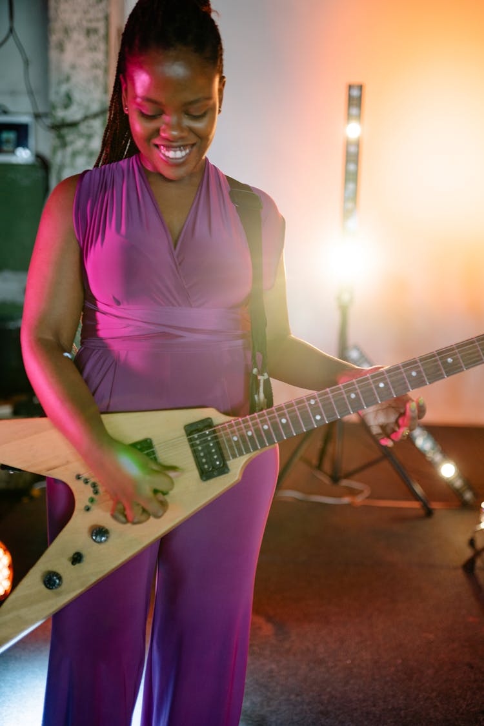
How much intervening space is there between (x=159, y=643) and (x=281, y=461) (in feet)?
11.9

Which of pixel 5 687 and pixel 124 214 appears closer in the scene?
pixel 124 214

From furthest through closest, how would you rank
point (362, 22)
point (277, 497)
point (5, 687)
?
point (362, 22) > point (277, 497) > point (5, 687)

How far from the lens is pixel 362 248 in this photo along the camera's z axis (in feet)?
20.1

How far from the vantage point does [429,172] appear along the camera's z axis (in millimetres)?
5934

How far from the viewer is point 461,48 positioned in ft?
18.7

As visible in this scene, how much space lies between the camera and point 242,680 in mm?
1473

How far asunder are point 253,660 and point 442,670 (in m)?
0.70

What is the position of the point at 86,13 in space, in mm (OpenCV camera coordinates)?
(-1135, -2547, 4660)

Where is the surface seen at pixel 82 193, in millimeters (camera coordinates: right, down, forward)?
(-316, -337, 1271)

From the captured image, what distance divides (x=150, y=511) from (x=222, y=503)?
0.19 metres

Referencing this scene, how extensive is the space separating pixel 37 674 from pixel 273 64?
5.31 meters

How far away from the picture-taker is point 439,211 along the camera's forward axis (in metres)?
6.00

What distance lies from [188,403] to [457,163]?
5384mm

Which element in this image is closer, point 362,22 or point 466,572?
point 466,572

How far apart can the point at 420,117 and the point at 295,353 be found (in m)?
5.06

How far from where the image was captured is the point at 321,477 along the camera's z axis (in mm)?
4656

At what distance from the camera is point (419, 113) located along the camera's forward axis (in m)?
5.83

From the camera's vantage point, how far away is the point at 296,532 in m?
3.65

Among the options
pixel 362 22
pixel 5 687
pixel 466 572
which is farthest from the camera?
pixel 362 22

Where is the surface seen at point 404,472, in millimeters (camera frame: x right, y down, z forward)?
(990, 669, 3902)

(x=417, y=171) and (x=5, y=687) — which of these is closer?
(x=5, y=687)

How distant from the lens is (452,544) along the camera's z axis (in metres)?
3.56
